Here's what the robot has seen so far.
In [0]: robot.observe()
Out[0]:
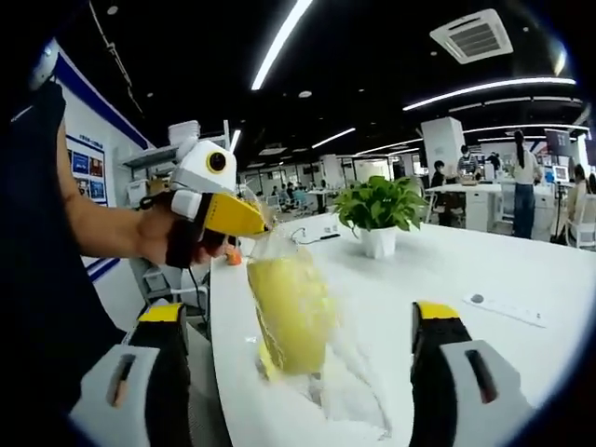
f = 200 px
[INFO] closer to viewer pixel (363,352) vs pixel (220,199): Pixel (220,199)
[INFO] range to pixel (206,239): 18.6 centimetres
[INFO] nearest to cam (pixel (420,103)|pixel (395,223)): Pixel (395,223)
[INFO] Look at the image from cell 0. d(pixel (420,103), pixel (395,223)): 402.8 centimetres
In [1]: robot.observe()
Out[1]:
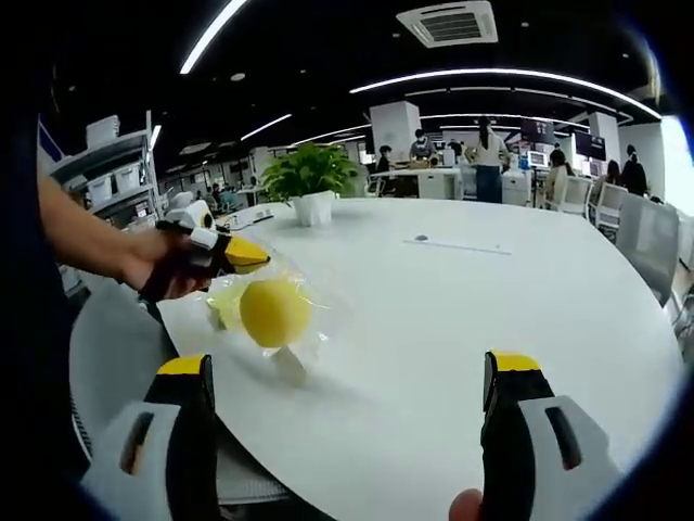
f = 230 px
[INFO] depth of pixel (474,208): 84.4 centimetres
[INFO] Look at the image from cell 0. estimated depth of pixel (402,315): 38.0 centimetres
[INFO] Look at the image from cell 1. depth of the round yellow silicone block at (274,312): 21.7 centimetres
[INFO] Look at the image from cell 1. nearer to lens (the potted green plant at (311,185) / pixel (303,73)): The potted green plant at (311,185)
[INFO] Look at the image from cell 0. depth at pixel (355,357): 30.0 centimetres
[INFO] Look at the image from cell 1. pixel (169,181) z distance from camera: 456.2 centimetres
